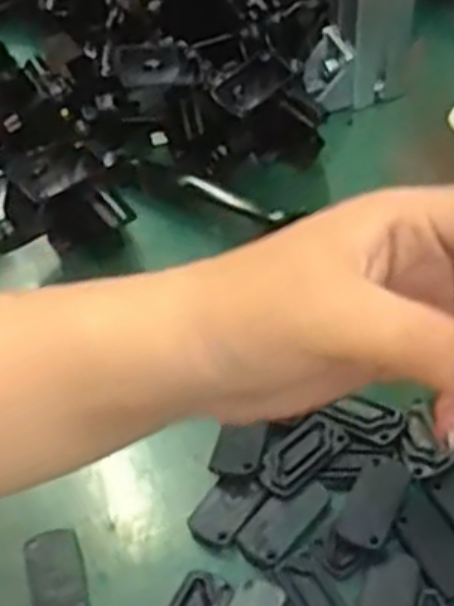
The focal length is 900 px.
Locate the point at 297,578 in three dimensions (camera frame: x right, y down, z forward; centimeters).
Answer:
(3.1, 12.4, 39.7)

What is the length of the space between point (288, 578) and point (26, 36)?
1.456 feet

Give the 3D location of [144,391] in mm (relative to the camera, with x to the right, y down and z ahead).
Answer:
(-26, 28, 286)

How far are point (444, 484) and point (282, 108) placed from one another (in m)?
0.246

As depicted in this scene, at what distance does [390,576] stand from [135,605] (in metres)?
0.115

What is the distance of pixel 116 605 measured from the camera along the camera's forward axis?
15.74 inches

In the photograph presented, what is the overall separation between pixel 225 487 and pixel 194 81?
24.8 cm

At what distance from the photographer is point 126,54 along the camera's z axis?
540 mm

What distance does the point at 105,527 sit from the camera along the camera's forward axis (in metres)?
0.423

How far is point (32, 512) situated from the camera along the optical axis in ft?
1.380

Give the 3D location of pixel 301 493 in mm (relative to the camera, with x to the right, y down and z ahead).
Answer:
(35, 90, 421)

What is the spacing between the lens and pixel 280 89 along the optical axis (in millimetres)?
531

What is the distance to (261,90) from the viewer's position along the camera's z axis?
529 mm

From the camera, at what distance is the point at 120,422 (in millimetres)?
299

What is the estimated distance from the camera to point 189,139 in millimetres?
557

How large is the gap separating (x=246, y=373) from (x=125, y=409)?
0.155 feet

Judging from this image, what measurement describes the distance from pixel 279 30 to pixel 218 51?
0.047 metres

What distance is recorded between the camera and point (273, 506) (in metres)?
0.418
